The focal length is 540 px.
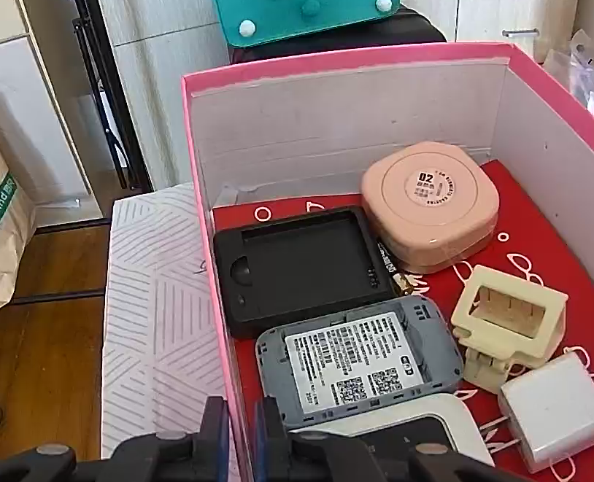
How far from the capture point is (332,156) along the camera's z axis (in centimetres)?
33.4

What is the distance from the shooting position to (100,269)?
3.958 feet

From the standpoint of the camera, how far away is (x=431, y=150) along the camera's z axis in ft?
1.059

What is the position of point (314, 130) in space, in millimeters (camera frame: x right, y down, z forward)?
(11, -66, 321)

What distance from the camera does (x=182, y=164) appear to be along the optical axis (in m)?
1.153

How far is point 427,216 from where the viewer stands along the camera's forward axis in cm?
29.5

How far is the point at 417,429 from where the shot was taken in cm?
22.5

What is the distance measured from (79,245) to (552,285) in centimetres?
119.0

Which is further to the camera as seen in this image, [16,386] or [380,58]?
[16,386]

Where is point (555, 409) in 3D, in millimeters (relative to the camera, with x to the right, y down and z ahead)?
(114, 70, 209)

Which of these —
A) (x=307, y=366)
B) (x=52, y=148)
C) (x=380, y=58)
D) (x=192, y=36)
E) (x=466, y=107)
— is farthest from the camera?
(x=52, y=148)

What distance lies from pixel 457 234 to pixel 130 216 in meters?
0.210

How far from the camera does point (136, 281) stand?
31.1cm

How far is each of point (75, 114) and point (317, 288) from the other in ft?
3.481

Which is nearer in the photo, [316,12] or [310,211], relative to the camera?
[310,211]

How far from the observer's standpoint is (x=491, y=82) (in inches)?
12.56

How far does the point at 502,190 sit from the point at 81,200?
113.9 cm
